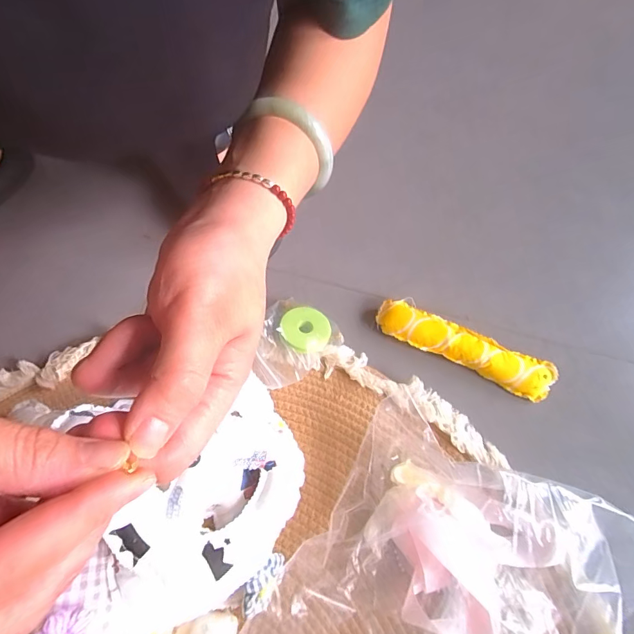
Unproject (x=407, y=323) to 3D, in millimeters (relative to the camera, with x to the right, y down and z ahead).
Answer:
(102, 7, 457)

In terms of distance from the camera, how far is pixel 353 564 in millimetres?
384

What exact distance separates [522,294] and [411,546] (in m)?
0.329

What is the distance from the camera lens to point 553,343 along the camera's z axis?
0.476 meters

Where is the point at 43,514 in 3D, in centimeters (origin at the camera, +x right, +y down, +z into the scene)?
(-7.9, 5.7, 11.7)

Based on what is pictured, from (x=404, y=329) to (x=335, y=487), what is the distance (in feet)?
0.605

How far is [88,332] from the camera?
0.479 metres

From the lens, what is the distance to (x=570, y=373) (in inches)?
18.18

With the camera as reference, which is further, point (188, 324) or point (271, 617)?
point (271, 617)

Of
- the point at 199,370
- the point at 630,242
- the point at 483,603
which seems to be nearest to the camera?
the point at 199,370

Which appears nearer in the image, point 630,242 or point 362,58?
point 362,58

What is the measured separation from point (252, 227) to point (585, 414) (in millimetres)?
445

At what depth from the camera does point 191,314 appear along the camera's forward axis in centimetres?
16.0

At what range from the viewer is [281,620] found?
377 mm

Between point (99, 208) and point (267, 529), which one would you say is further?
point (99, 208)

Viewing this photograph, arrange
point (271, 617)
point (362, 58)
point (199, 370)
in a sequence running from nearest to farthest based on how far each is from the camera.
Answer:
point (199, 370) → point (362, 58) → point (271, 617)

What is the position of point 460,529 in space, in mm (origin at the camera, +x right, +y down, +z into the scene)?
(133, 197, 376)

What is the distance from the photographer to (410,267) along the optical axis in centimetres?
52.1

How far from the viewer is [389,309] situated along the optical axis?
469mm

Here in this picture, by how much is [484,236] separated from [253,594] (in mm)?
502

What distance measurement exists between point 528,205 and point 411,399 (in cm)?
36.6

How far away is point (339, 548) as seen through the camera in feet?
1.283

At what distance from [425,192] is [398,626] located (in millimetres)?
515
